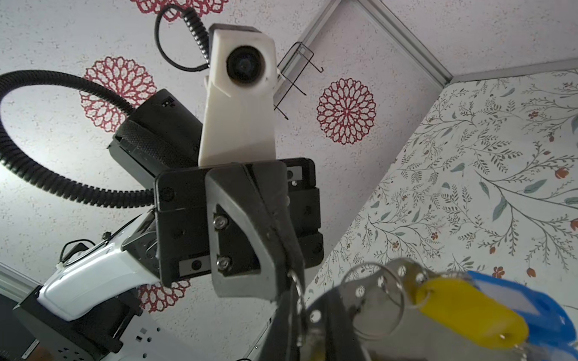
nearer the camera, the surface at (102,19) or the surface at (393,85): the surface at (102,19)
nearer item, the surface at (515,264) vs the surface at (342,144): the surface at (515,264)
nearer the camera, the surface at (419,219) or the surface at (455,90): the surface at (419,219)
3D dist the surface at (342,144) to the surface at (419,219): 12.1 inches
d(the surface at (44,290), the surface at (393,85)): 31.0 inches
